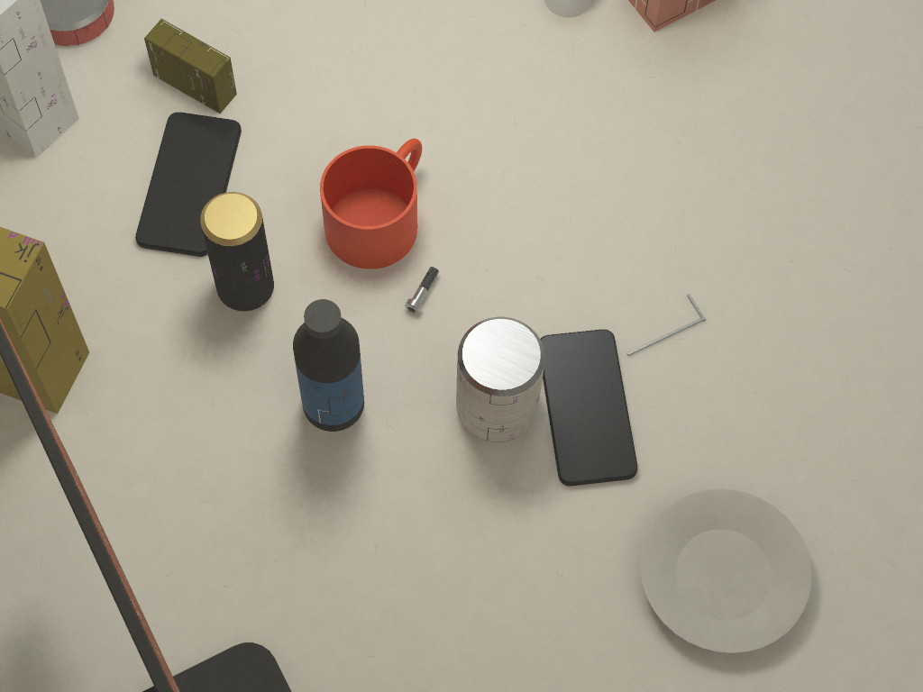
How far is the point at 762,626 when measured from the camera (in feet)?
4.88

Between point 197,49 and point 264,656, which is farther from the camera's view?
point 197,49

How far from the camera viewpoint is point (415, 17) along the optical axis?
1766 millimetres

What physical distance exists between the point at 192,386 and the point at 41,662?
0.28 meters

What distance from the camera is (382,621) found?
1.50 metres

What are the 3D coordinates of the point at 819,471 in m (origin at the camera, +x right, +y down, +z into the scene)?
(0.318, 0.111, 1.563)

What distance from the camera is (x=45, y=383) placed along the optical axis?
59.87 inches

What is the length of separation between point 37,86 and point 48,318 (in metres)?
0.26

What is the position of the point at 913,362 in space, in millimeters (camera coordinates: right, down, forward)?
(413, 15, 1610)

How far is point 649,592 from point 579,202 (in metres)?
0.39

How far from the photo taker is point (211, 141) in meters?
1.69

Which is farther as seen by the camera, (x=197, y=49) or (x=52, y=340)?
(x=197, y=49)

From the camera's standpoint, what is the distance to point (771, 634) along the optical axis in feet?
4.86

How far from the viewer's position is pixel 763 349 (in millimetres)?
1614

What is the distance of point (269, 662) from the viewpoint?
147.1cm

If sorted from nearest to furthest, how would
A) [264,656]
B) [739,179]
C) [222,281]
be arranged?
1. [264,656]
2. [222,281]
3. [739,179]

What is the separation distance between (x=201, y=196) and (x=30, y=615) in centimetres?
42.4
